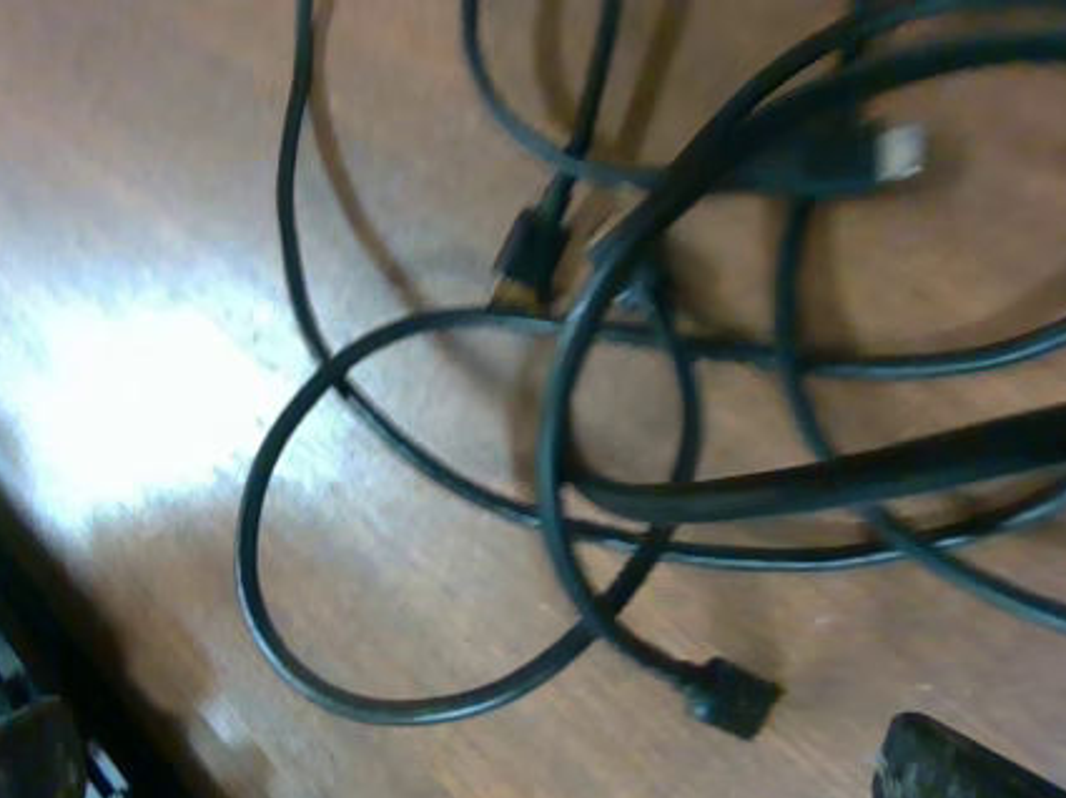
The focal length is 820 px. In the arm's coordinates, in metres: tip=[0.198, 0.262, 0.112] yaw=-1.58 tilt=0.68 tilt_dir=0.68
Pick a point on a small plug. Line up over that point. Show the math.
Small plug: at (731, 698)
Where the gripper would land: (714, 622)
Gap right in the image ≈ 0.007 m
Gap up in the image ≈ -0.015 m
Image right, in the arm's axes = (cos(yaw), sin(yaw)) = (cos(-1.58), sin(-1.58)) = (-0.009, -1.000)
Image up, in the arm's axes = (-sin(yaw), cos(yaw)) = (1.000, -0.009)
Move = gap right × image right + gap up × image up = 0.007 × (-0.009, -1.000) + (-0.015) × (1.000, -0.009) = (-0.015, -0.007) m
Target = tip + move = (0.198, 0.262) + (-0.015, -0.007) = (0.183, 0.255) m
Distance to move = √((-0.015)² + (-0.007)²) = 0.017 m
Lined up before moving (within 0.02 m)? 0.017 < 0.02, so yes
